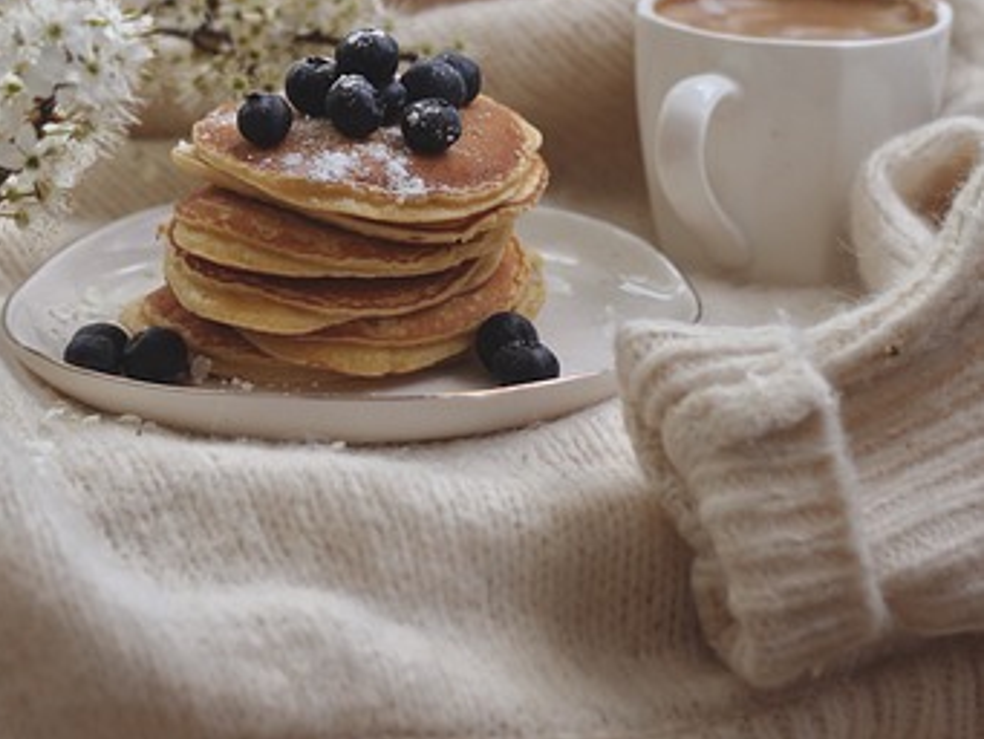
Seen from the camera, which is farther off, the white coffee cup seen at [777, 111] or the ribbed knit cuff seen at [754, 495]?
white coffee cup

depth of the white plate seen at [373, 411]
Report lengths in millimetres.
992

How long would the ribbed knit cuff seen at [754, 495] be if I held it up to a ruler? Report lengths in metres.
0.08

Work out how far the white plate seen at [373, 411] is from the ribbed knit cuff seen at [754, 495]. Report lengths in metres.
0.12

